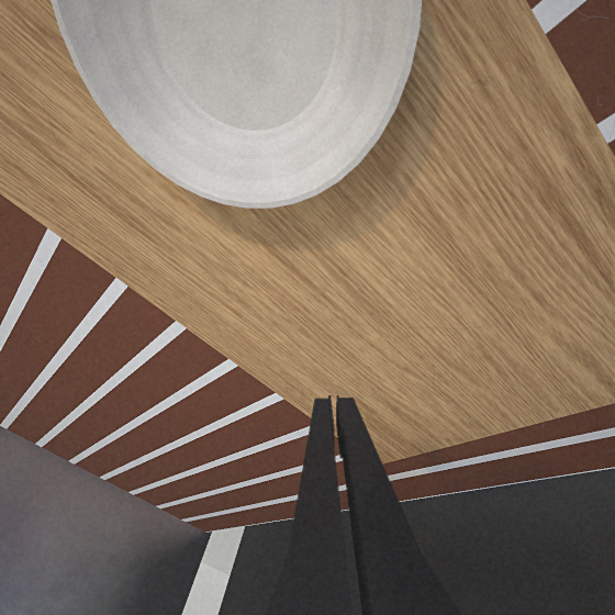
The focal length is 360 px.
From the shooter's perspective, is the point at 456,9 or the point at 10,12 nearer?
the point at 456,9

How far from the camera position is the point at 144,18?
0.160 metres

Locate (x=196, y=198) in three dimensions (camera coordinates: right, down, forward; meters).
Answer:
(-0.069, -0.067, 0.220)

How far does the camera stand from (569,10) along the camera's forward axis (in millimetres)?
135

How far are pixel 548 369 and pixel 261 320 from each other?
0.683 ft

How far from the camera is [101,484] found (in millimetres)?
599

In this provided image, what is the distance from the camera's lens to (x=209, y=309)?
0.924ft

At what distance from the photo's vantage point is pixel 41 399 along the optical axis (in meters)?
0.452

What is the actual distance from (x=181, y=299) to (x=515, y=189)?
233 millimetres

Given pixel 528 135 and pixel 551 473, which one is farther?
pixel 551 473

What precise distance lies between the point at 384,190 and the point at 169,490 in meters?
0.581

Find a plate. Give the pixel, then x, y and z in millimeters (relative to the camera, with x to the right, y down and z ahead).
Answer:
(245, 87), at (-30, -105, 171)

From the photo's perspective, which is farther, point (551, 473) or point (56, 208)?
point (551, 473)

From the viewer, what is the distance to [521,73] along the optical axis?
0.492 feet

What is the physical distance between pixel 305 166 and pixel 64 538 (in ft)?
2.163

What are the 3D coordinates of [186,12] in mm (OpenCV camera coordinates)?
(-53, -130, 157)

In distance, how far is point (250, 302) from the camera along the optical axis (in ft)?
0.878

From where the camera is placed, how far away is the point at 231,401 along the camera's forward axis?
36.3cm
